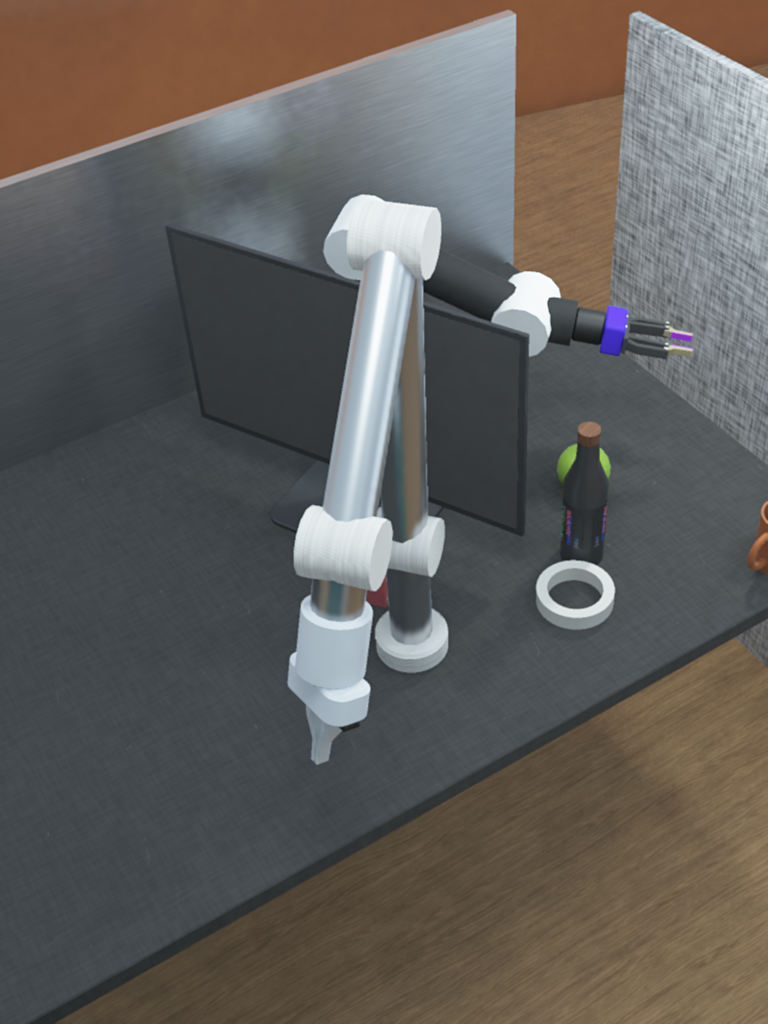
Query: Compute the norm of the vector from the monitor at column 296, row 368 to pixel column 19, row 80. (in m) Digits only.
Result: 2.37
Query: how much behind the mug at column 761, row 545 is pixel column 19, row 80
(in m) Digits only.
Result: 2.01
Query: Find the depth of the bottle at column 585, row 500. (in m) Digits only.
Result: 1.82
